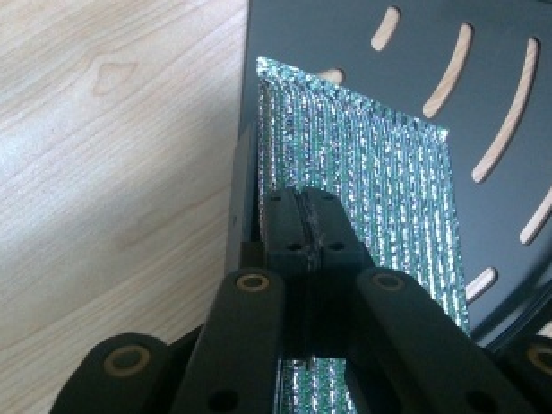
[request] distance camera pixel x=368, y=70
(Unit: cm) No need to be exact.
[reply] Approximately 18cm
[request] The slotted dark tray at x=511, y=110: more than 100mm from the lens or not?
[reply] Yes
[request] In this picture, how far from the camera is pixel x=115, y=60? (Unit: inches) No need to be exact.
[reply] Approximately 6in
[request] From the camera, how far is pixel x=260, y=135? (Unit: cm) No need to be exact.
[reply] Approximately 13cm
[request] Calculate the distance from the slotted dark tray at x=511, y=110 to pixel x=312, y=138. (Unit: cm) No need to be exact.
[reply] Approximately 13cm
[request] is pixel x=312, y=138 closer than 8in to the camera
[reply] Yes
